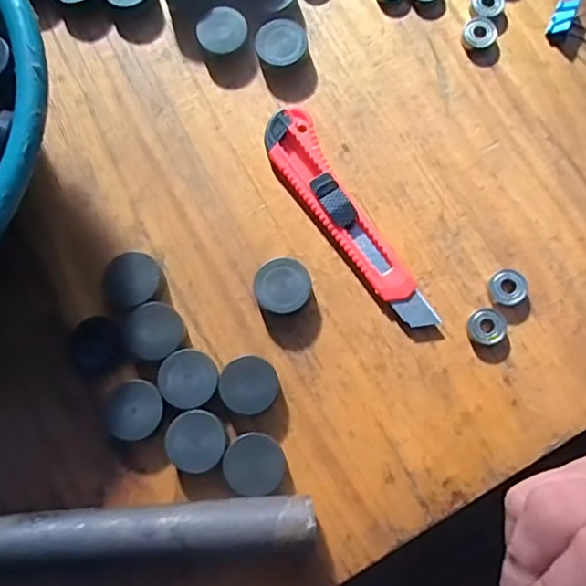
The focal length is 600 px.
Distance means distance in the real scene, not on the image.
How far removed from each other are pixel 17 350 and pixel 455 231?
268 mm

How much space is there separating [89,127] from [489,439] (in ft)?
1.010

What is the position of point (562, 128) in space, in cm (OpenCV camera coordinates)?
(16.9, -10.3, 38.0)

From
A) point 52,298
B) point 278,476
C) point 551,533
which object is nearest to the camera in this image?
point 551,533

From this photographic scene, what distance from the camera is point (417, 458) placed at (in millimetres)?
335

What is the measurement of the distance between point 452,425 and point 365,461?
5.3cm

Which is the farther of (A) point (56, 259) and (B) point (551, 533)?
(A) point (56, 259)

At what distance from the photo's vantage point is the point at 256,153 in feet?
1.248

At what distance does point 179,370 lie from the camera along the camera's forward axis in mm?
337

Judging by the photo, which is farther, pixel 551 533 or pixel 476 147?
pixel 476 147

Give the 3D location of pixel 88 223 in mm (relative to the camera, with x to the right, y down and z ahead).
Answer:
(-126, -43, 372)

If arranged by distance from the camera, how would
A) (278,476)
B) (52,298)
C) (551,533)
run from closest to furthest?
1. (551,533)
2. (278,476)
3. (52,298)

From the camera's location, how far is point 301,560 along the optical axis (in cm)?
32.2

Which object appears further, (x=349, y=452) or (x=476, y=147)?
(x=476, y=147)

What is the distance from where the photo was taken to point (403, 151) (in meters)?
0.378

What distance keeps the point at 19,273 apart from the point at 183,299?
10.0 cm

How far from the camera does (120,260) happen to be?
350mm

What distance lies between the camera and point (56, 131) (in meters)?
0.385

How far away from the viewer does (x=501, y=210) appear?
14.47 inches

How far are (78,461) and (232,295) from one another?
12.7 cm

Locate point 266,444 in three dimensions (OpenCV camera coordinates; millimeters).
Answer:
(-14, 81, 324)

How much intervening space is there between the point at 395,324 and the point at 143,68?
23.3 cm

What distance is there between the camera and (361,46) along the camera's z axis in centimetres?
39.7
